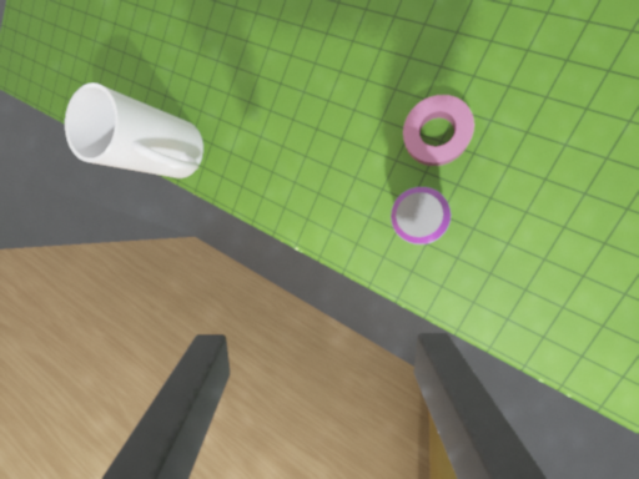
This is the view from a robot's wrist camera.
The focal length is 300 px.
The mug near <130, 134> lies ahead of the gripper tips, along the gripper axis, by 0.205 metres.
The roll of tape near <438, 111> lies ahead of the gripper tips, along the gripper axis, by 0.193 metres.
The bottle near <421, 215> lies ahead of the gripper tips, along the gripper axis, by 0.095 metres.
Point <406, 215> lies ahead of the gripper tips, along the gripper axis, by 0.098 metres.
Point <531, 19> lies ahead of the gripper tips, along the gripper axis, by 0.203 metres.
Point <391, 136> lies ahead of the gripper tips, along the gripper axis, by 0.220 metres.
